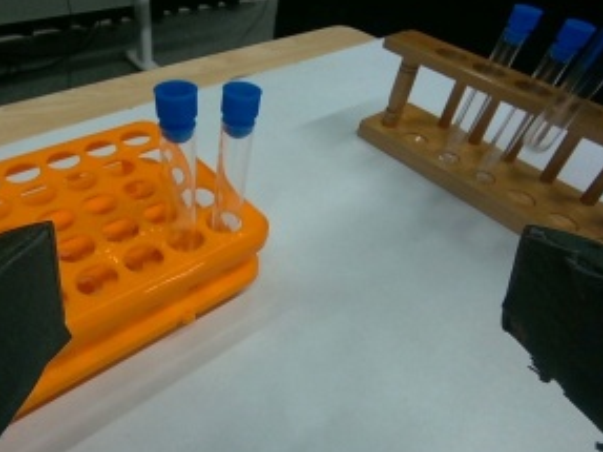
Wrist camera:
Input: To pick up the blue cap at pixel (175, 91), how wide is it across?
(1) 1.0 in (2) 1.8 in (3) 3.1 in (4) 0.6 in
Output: 4
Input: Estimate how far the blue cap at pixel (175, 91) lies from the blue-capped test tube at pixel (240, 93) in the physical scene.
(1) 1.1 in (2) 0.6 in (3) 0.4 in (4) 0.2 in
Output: 1
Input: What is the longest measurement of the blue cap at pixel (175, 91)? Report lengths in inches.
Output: 0.9 in
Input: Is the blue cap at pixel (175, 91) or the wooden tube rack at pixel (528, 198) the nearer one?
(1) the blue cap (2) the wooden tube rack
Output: 1
